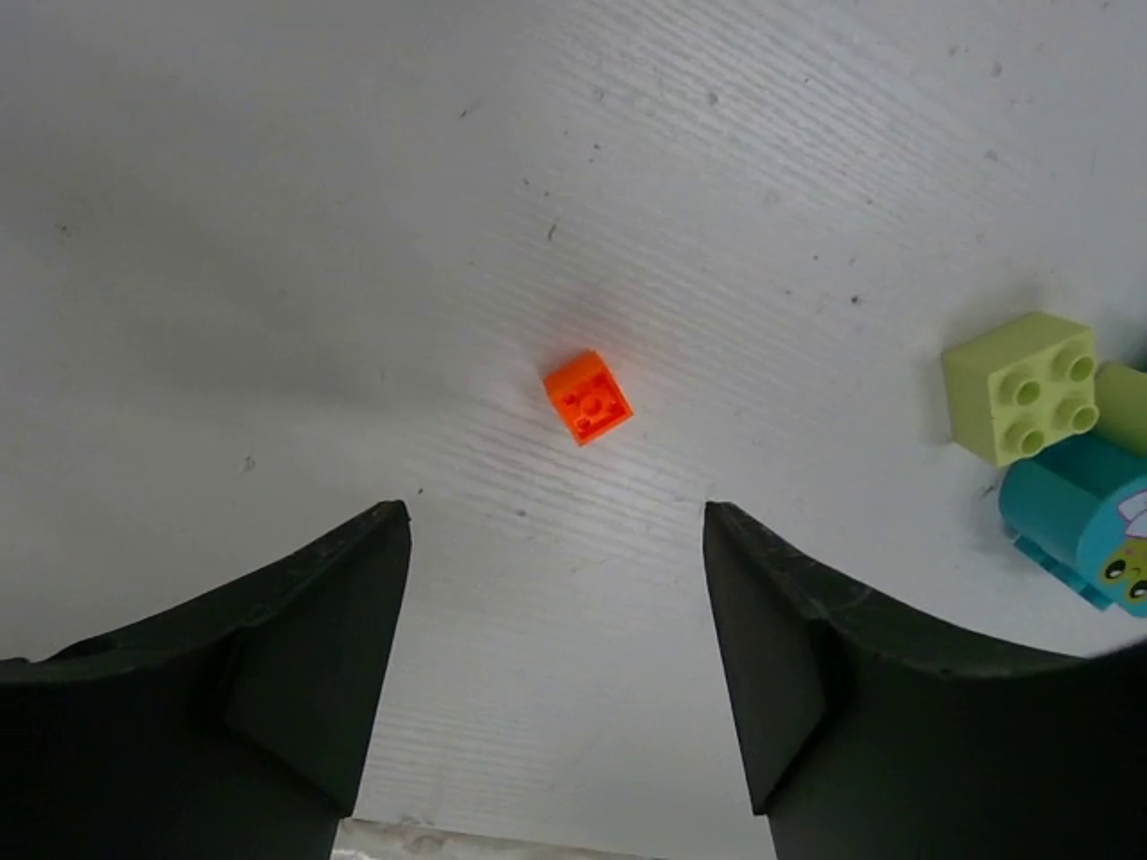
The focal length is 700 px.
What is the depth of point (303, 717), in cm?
9.5
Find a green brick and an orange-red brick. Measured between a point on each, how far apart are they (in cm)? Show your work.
Green brick: at (1026, 386), depth ≈ 18.8 cm
Orange-red brick: at (590, 396), depth ≈ 17.3 cm
Gap across the image ≈ 11.8 cm
Depth gap = 18.8 − 17.3 = 1.5 cm
Straight-line distance = √(gap across the image² + depth gap²) = √(11.8² + 1.5²) = 11.9 cm
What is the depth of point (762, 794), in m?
0.102
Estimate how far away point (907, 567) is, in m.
0.234
